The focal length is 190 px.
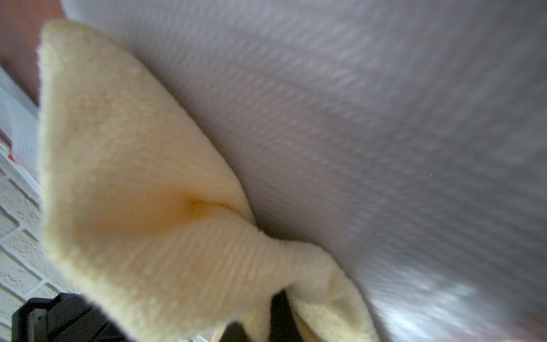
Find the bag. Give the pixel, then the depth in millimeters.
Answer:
(385, 148), 44 millimeters

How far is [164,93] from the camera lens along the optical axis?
63mm

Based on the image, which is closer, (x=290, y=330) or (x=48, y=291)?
(x=290, y=330)

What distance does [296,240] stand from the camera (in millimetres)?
78

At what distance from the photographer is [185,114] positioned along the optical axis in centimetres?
6.6

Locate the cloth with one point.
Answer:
(148, 177)

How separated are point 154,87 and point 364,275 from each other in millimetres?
97

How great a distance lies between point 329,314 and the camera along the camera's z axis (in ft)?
0.263

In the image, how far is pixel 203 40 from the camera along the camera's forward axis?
0.050 meters

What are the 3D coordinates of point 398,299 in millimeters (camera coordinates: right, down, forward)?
(48, 44, 69)

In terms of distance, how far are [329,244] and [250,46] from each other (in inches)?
2.55

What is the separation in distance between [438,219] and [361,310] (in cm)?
5.5

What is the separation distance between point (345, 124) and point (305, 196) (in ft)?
0.087

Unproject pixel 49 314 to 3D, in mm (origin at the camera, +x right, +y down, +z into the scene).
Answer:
(-212, 133, 187)

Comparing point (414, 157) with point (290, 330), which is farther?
point (290, 330)

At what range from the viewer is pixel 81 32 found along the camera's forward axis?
0.199 feet

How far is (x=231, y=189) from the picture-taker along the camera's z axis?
75mm

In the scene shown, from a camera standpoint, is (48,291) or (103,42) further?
(48,291)

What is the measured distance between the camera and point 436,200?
0.149 ft
